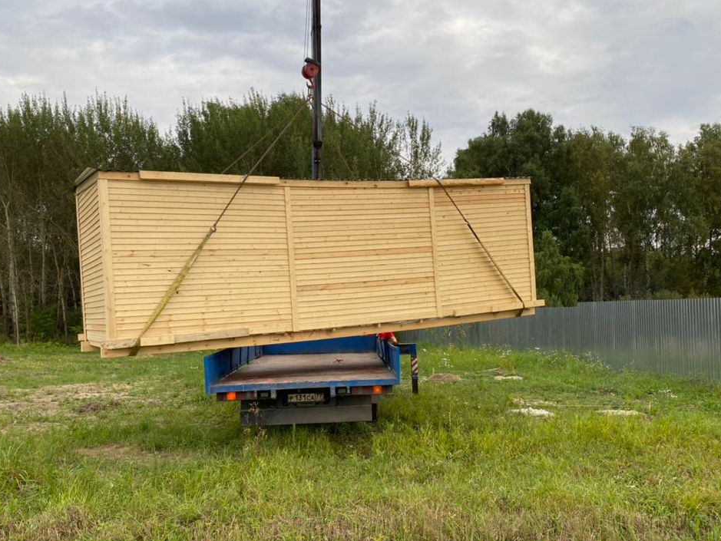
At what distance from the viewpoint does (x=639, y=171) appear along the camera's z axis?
119 feet

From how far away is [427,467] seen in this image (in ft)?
20.7

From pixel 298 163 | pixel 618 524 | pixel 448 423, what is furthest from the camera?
pixel 298 163

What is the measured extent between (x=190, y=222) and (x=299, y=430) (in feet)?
9.24

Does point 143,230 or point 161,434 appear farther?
point 161,434

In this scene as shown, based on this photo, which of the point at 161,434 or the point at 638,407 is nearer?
the point at 161,434

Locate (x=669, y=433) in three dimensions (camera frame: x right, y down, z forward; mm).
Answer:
(3365, 1773, 7213)

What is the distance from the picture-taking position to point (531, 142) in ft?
117

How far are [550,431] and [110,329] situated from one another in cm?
487

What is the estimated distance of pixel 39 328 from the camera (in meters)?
29.1

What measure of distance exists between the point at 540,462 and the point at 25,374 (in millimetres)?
14761

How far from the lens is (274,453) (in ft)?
22.3

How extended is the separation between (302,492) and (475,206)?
14.8ft

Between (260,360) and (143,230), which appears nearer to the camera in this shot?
(143,230)

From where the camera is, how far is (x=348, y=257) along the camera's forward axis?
7798 mm

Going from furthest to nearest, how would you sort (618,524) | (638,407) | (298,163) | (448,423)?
(298,163) > (638,407) > (448,423) > (618,524)

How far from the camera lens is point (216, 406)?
10.7m

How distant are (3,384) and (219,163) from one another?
47.8ft

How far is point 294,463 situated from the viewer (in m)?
6.32

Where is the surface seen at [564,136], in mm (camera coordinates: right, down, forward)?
(11287, -7438, 36183)

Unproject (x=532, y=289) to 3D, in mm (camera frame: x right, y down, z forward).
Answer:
(2271, 252, 8679)

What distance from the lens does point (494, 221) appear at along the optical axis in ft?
27.9

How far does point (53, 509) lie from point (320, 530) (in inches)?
75.1
